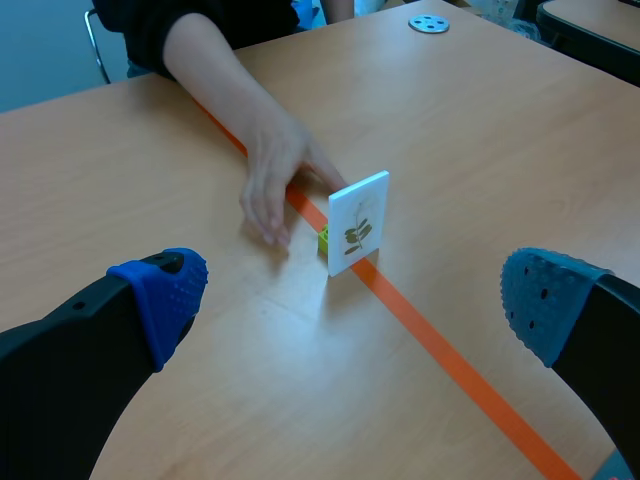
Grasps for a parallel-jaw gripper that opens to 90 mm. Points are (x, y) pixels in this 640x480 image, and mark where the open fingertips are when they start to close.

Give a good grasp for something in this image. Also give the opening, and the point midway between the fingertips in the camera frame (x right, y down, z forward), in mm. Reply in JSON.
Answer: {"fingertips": [[320, 230], [392, 197]], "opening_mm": 74, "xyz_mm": [28, -29, 327]}

